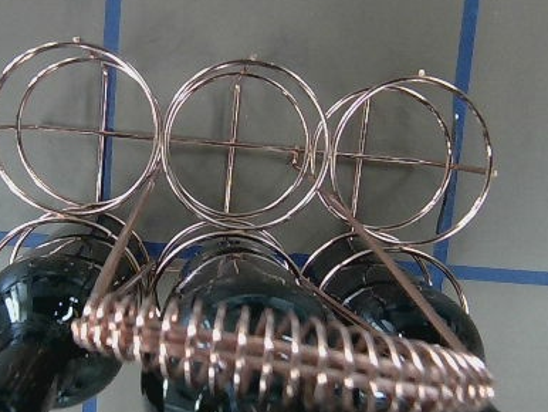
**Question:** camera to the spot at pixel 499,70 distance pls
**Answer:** 469 millimetres.

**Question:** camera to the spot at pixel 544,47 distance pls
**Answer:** 472 millimetres.

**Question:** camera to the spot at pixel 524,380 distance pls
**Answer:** 495 millimetres.

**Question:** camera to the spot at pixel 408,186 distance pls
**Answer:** 469 millimetres.

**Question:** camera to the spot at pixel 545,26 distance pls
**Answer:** 470 millimetres.

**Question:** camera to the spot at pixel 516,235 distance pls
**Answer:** 483 millimetres.

